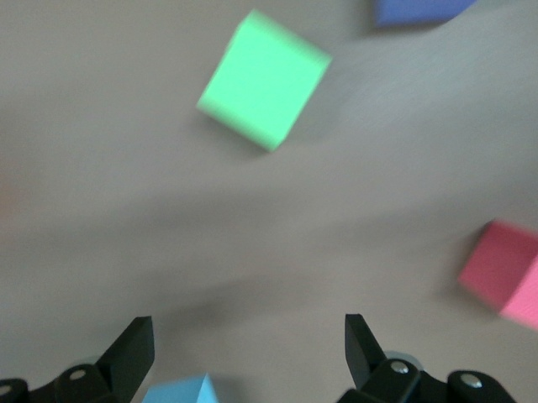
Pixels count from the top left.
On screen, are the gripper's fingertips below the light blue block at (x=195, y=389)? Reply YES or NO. NO.
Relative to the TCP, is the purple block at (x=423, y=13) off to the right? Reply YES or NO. YES
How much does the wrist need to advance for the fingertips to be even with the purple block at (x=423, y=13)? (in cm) The remaining forward travel before the fingers are even with the purple block at (x=423, y=13) is 9.8 cm.
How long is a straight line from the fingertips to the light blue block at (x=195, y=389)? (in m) The straight-line distance between the gripper tips and the light blue block at (x=195, y=389) is 0.184 m.
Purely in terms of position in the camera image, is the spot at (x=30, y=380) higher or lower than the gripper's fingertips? In the camera image, the spot at (x=30, y=380) appears lower than the gripper's fingertips.
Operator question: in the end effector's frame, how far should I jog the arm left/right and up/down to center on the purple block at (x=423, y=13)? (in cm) The alignment correction needed for the purple block at (x=423, y=13) in the gripper's frame is 12.6 cm right and 19.2 cm up.
